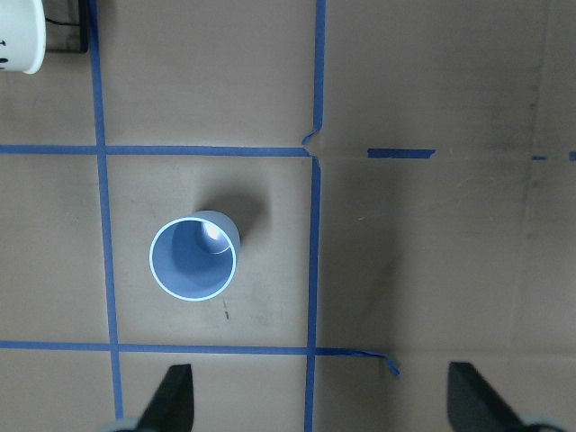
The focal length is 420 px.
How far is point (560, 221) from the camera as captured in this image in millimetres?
470

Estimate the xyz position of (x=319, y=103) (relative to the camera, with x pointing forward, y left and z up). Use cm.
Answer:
(45.0, -3.0, 12.1)

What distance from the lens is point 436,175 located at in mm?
463

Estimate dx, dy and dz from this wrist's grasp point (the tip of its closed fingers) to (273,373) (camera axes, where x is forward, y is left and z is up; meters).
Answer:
(0.351, 0.035, -0.136)

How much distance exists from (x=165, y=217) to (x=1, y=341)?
26.3 cm

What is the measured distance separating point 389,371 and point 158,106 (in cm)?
41.0

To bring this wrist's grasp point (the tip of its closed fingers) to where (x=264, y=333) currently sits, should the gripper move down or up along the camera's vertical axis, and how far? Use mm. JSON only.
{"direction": "down", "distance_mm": 84}

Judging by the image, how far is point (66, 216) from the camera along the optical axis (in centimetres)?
47.7

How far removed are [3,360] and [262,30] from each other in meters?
0.503

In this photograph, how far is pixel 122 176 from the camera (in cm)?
46.8

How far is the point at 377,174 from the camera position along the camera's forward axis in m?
0.463

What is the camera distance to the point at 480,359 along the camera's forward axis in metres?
0.503

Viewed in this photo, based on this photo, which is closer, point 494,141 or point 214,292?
point 214,292

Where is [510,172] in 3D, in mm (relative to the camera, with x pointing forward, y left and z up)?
(460, -242, 48)

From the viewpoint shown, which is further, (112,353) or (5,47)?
(112,353)

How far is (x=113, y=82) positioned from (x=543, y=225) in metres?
0.502

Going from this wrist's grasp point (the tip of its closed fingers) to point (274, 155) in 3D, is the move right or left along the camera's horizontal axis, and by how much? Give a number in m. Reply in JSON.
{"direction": "left", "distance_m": 0.031}

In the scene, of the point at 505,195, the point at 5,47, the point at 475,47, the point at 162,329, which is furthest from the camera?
the point at 162,329

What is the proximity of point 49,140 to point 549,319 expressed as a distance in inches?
24.07

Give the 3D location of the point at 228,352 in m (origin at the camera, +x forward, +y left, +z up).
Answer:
(0.507, 0.077, -0.167)

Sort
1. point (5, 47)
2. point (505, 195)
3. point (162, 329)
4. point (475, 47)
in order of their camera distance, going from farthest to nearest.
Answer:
point (162, 329)
point (505, 195)
point (475, 47)
point (5, 47)

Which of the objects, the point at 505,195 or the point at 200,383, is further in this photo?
the point at 200,383

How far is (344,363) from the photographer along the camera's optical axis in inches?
19.96

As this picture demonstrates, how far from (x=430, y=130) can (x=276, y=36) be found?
19.3 cm

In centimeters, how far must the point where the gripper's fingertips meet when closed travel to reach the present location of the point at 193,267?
30.6

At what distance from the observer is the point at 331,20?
17.08 inches

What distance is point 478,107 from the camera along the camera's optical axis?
1.470 ft
